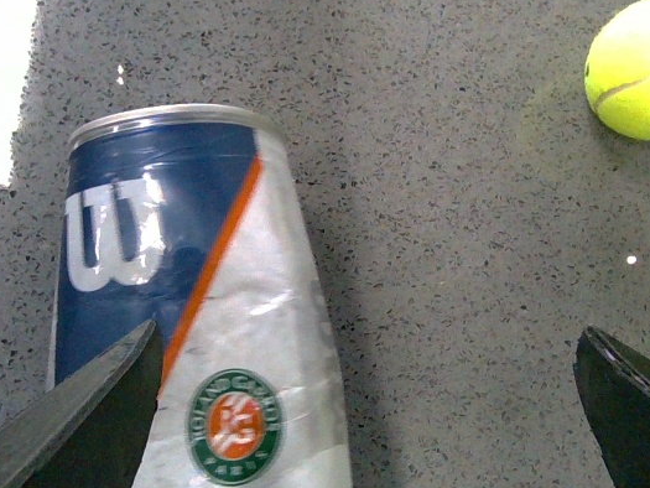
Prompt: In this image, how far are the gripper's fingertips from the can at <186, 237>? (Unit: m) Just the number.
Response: 0.065

